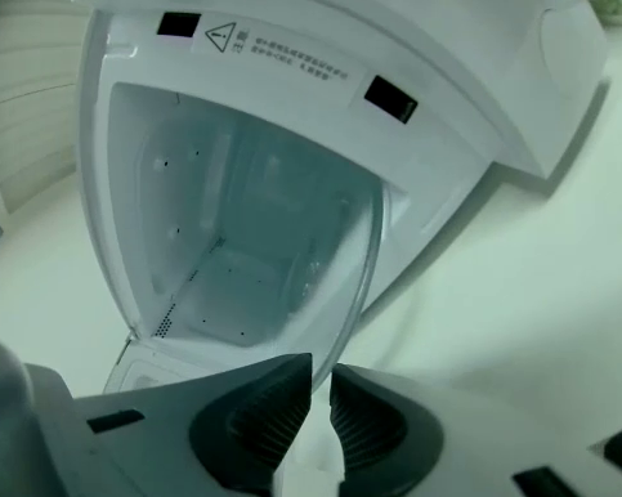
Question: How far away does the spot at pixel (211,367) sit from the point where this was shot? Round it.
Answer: 0.22 meters

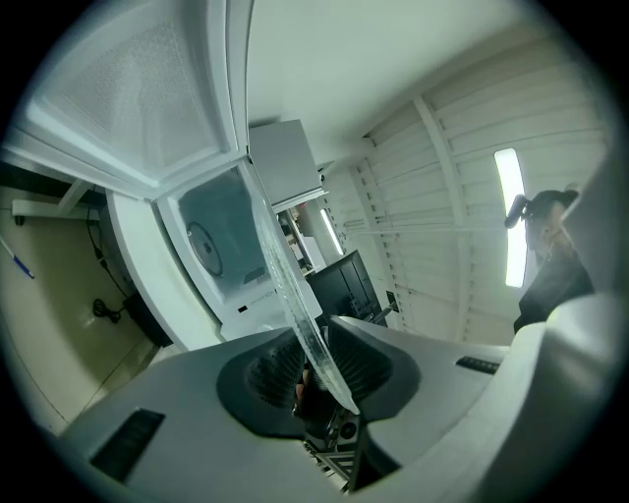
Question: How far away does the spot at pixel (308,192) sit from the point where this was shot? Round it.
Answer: 0.95 meters

